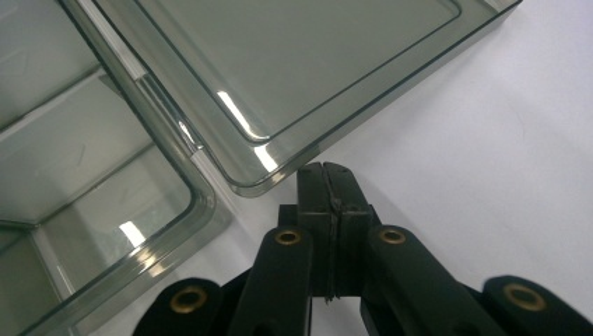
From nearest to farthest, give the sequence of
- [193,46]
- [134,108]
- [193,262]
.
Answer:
[134,108]
[193,262]
[193,46]

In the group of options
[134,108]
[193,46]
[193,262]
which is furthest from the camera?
[193,46]

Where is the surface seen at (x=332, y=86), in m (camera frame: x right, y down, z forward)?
(0.015, -0.033, 0.124)

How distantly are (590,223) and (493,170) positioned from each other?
35 millimetres

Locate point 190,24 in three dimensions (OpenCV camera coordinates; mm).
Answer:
(-47, -64, 136)

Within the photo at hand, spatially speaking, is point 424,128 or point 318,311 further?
point 424,128

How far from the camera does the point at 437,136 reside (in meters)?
0.118

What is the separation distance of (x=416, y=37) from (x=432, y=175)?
0.060 meters

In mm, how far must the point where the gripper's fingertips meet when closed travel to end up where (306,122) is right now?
26

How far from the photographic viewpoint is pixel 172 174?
11.8cm

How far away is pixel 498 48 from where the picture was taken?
0.128 metres

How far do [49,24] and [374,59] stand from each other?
0.404 ft

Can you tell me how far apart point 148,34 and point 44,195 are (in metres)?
0.079

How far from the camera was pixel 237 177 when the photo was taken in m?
0.114

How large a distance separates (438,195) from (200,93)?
0.333 feet

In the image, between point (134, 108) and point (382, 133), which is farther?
point (382, 133)

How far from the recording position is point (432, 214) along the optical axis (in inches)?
4.34

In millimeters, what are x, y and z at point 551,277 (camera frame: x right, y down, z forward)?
(86, 37, 101)

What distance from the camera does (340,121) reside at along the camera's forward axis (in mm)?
119

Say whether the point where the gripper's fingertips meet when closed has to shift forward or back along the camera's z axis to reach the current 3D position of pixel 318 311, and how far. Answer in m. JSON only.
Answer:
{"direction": "back", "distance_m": 0.018}

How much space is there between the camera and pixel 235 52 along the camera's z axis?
13.0 cm

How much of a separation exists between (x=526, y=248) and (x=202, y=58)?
14.4 cm

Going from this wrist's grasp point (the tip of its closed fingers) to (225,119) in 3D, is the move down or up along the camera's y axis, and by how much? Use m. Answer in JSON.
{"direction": "up", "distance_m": 0.026}

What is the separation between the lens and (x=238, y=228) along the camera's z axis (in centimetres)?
11.3

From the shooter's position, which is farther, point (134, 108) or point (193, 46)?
point (193, 46)

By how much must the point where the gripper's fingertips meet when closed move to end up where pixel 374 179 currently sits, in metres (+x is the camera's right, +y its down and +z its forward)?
(0.021, -0.002, 0.003)

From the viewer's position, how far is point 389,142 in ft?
0.391
